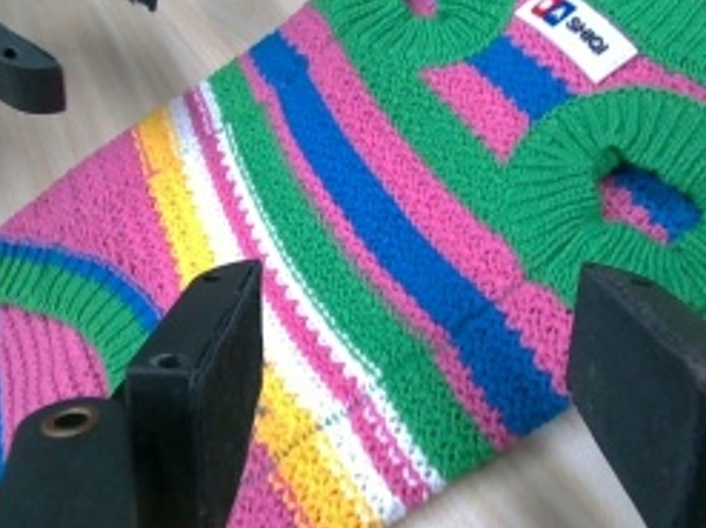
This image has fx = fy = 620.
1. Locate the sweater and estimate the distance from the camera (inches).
(x=367, y=204), 7.0 inches
